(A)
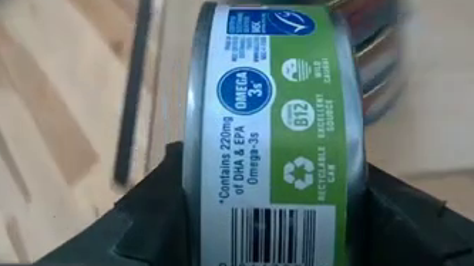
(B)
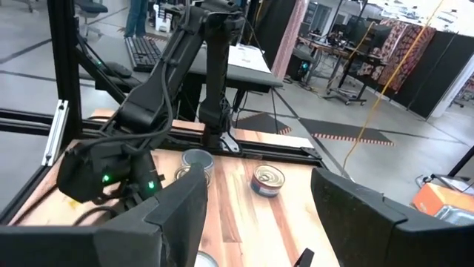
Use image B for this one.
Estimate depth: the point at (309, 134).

about 314.7 centimeters

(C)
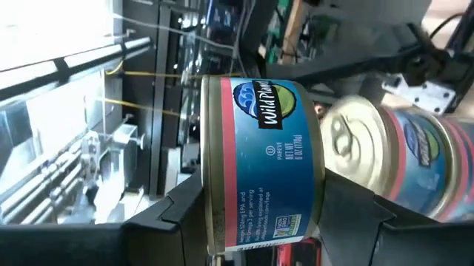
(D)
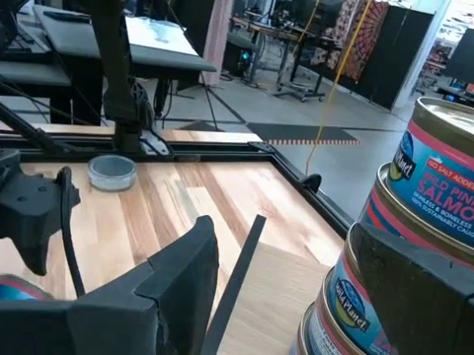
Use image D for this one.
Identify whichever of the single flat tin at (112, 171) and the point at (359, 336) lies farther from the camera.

the single flat tin at (112, 171)

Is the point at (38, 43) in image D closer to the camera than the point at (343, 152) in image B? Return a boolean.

true

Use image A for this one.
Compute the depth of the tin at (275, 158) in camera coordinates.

about 8.5 centimeters

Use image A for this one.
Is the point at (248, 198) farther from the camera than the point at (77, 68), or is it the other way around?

the point at (77, 68)

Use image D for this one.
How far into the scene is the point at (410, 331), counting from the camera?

about 7.1 centimeters

